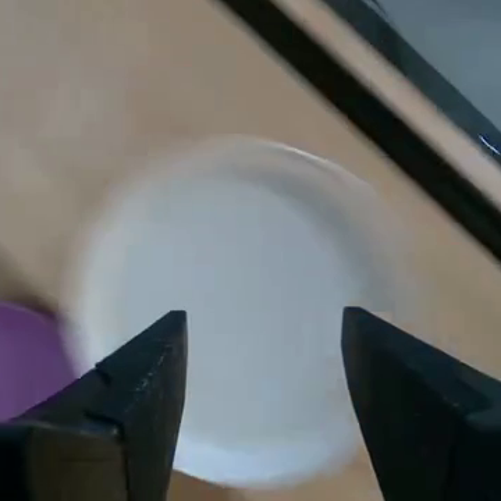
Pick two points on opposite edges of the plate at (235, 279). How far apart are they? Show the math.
True span ≈ 19.4 cm
Opposite edges: (182, 471), (275, 143)
Span in pixels = sqrt((275 - 182)^2 + (471 - 143)^2) = 341 px
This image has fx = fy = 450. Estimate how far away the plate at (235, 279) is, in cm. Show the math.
Depth = focal length * true span / span in pixels = 450 * 19.4 / 341 = 25.6 cm
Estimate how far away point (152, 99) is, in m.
0.263
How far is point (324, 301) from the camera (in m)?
0.256
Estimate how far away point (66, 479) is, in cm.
4.2
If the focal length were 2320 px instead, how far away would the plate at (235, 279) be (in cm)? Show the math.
Depth = focal length * true span / span in pixels = 2320 * 19.4 / 341 = 132.0 cm
